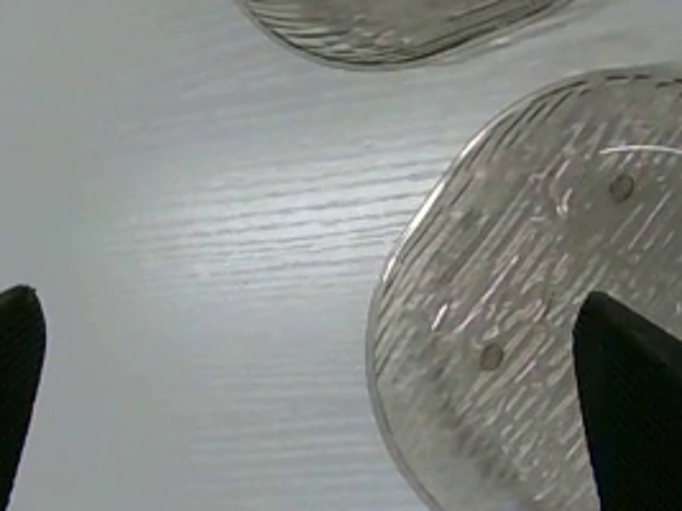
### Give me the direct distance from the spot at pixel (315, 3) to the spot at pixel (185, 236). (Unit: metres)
0.089 metres

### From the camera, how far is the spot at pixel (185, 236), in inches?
13.3 inches

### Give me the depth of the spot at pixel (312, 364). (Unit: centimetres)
32.3 centimetres

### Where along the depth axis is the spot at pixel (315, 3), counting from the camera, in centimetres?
30.8 centimetres

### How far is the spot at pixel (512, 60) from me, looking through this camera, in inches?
11.2 inches

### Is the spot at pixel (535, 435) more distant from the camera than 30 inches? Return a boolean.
false

